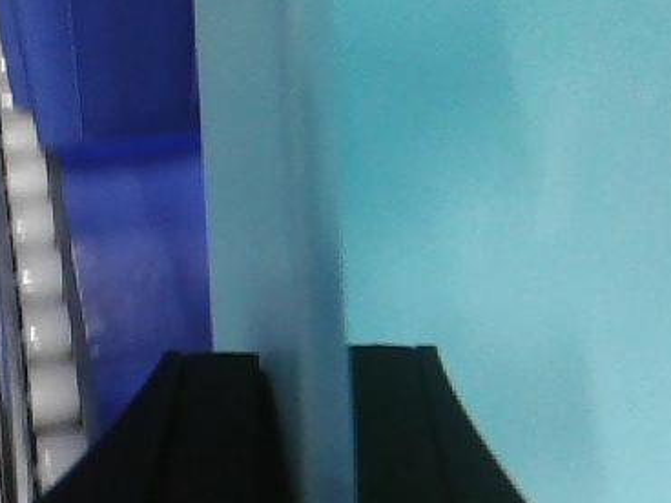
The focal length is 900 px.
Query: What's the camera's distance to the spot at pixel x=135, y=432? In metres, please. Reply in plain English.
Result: Maybe 0.095 meters.
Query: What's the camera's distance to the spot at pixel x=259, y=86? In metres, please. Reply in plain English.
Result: Maybe 0.126 meters.
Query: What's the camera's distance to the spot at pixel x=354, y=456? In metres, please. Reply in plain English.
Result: Maybe 0.089 meters.
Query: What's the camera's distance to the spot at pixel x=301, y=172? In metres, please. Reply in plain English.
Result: Maybe 0.107 meters.
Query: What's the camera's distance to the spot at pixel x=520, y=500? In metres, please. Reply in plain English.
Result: Maybe 0.086 meters.
